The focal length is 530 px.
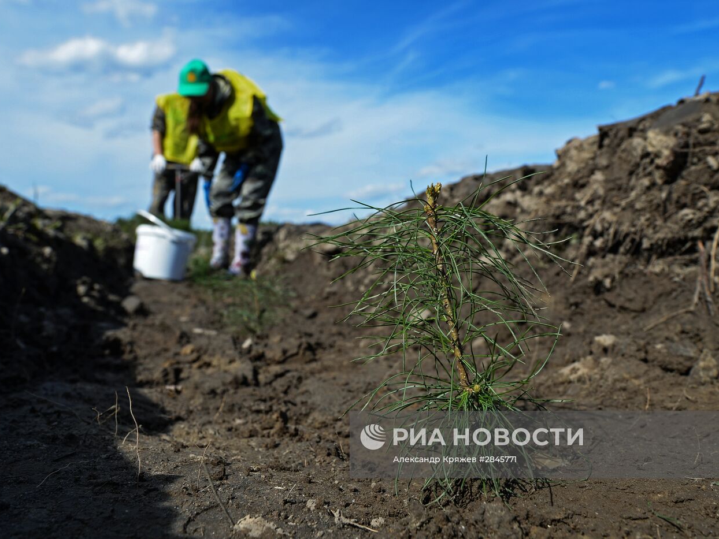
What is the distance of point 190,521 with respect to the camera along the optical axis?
1.62 meters

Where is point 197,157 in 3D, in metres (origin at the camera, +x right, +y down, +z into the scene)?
(-2.12, -1.47, 6.97)

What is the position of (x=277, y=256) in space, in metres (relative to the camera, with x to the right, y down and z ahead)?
(-1.09, -0.18, 7.06)

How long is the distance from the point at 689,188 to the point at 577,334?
1217 millimetres

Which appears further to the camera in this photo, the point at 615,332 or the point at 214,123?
the point at 214,123

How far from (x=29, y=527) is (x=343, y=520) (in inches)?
36.3

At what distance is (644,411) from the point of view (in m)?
2.52

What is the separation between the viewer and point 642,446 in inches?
84.1

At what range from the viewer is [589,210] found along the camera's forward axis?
153 inches

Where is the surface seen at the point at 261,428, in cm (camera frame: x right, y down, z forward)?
(-48, 79, 263)

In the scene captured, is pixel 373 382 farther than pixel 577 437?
Yes

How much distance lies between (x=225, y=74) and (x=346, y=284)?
294 cm

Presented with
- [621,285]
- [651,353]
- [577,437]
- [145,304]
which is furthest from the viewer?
[145,304]

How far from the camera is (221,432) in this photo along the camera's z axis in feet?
8.70

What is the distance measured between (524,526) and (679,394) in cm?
152

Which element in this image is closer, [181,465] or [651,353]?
[181,465]

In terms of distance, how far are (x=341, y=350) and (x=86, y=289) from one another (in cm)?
279

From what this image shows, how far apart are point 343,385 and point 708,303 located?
2219mm

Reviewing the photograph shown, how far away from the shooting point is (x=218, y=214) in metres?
6.66

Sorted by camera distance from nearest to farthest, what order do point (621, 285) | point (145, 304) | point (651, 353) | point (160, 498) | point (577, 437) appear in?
point (160, 498)
point (577, 437)
point (651, 353)
point (621, 285)
point (145, 304)

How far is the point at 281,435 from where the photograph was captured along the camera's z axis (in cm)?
254

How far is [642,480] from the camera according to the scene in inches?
73.1

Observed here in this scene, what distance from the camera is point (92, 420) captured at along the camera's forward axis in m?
2.50
